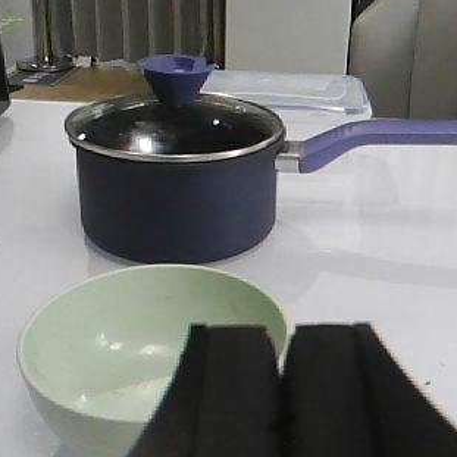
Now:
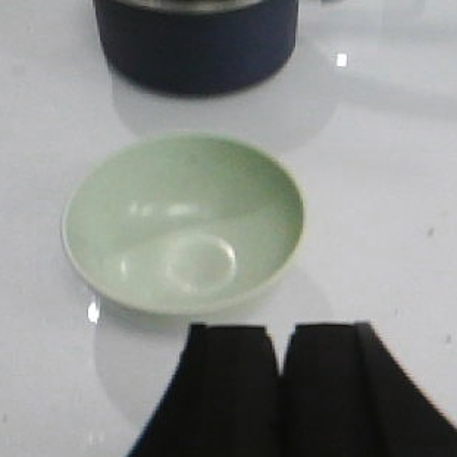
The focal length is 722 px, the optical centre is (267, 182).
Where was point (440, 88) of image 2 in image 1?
[422, 254]
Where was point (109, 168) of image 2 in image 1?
[80, 299]
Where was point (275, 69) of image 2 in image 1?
[255, 244]
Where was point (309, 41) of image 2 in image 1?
[287, 223]
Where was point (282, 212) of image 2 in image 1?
hidden
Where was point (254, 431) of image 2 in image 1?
on the gripper
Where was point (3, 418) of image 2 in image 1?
out of view
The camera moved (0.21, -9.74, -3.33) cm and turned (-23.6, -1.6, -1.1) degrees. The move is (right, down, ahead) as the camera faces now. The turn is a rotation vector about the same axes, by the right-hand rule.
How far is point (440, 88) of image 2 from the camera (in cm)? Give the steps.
Match in image 1: (422, 254)
Lens distortion: small
With the camera's turn undone = (422, 254) rotated by (23.6, 1.6, 1.1) degrees = (452, -48)
Parallax in y = -48 - 88 = -136 px
Pixels from centre = -48 - 182 = -230 px
Depth = (focal length × move down - pixels from centre × move ahead) / parallax = (722 × (-9.74) - (-230) × (-3.33)) / (-136) = (-7032.28 - 765.9) / (-136) = -7798.18 / (-136) = 57.3 cm
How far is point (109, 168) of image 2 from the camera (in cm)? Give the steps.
Match in image 1: (80, 299)
Lens distortion: small
With the camera's turn undone = (80, 299) rotated by (23.6, 1.6, 1.1) degrees = (99, -7)
Parallax in y = -7 - 168 = -175 px
Pixels from centre = -7 - 182 = -189 px
Depth = (focal length × move down - pixels from centre × move ahead) / parallax = (722 × (-9.74) - (-189) × (-3.33)) / (-175) = (-7032.28 - 629.37) / (-175) = -7661.65 / (-175) = 43.8 cm
